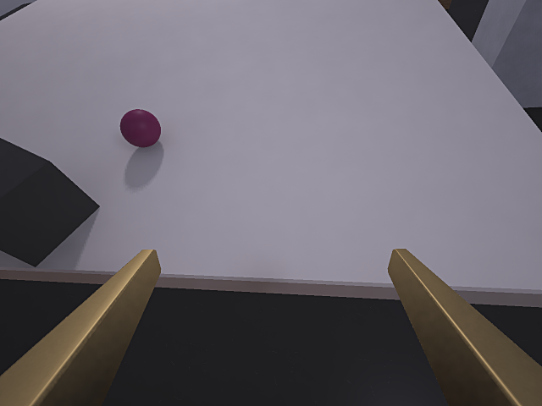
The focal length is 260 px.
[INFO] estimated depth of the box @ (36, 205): 22cm
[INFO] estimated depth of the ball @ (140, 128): 29cm
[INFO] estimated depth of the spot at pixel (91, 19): 70cm
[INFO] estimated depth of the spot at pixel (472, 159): 24cm
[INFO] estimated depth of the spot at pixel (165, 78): 43cm
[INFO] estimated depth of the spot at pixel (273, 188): 25cm
